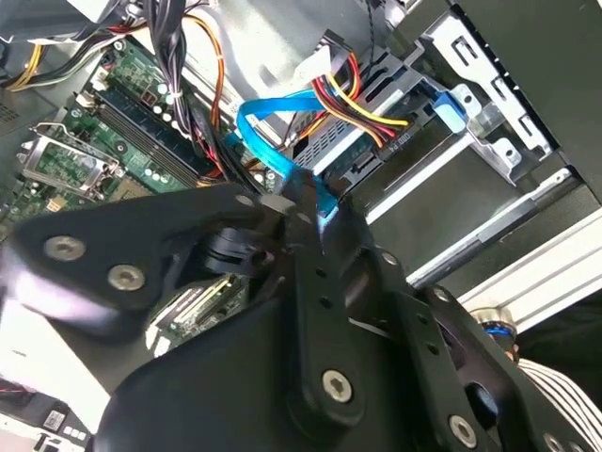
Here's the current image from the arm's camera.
Input: Next, the distance between the spot at <133, 115> and the dark plug at <399, 142>. Report lengths in inches. Reply in plain English.
Output: The direct distance between the spot at <133, 115> and the dark plug at <399, 142> works out to 8.8 inches.
Input: The spot at <133, 115> vs the dark plug at <399, 142>: how much deeper into the scene is the first, in inches? Reply in plain English.
Output: Relative to the camera, the spot at <133, 115> is deeper than the dark plug at <399, 142> by 4.8 inches.
Input: Depth-wise, how much farther is the spot at <182, 87> than the spot at <541, 189>, in inches? Reply in plain English.
Output: Relative to the camera, the spot at <182, 87> is deeper than the spot at <541, 189> by 2.6 inches.
